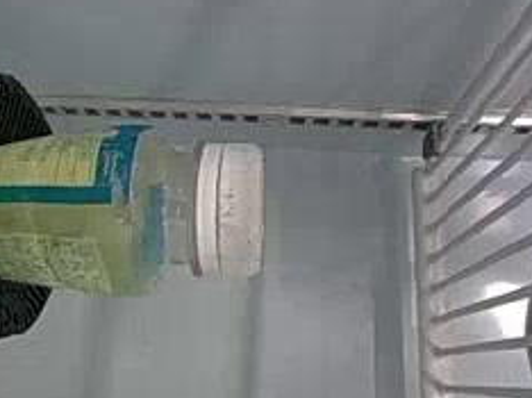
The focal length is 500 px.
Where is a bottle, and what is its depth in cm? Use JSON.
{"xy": [82, 210], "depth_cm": 13.3}
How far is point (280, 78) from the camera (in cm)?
26.1
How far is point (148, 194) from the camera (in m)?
0.138
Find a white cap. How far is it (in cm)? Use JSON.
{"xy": [230, 189], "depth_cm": 13.8}
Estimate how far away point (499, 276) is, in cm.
28.2
